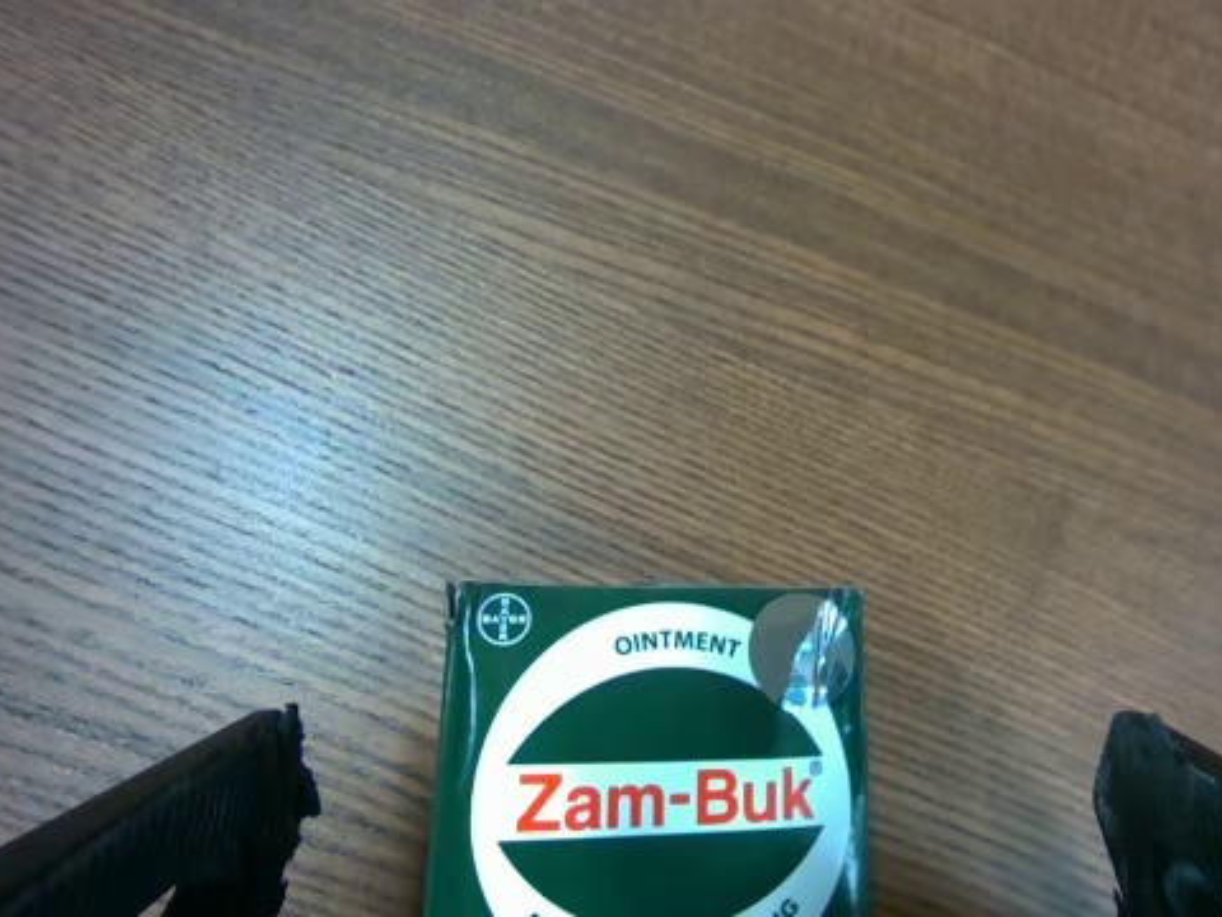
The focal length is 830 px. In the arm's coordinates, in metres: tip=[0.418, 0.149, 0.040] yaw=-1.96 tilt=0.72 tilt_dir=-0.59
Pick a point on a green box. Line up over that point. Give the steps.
Green box: at (650, 785)
Going straight down, the gripper lands at: (669, 737)
Offset right in the picture ≈ -0.003 m
Offset up in the picture ≈ -0.007 m
Picture right, in the arm's axes = (cos(yaw), sin(yaw)) = (cos(-1.96), sin(-1.96)) = (-0.379, -0.925)
Picture up, in the arm's axes = (-sin(yaw), cos(yaw)) = (0.925, -0.379)
Move = offset right * picture right + offset up * picture up = -0.003 * (-0.379, -0.925) + (-0.007) * (0.925, -0.379) = (-0.005, 0.005) m
Goal = tip + move = (0.418, 0.149) + (-0.005, 0.005) = (0.413, 0.154) m
Length of the move = sqrt((-0.005)^2 + 0.005^2) = 0.007 m
Lined up to begin with (within 0.02 m)? 0.007 < 0.02, so yes
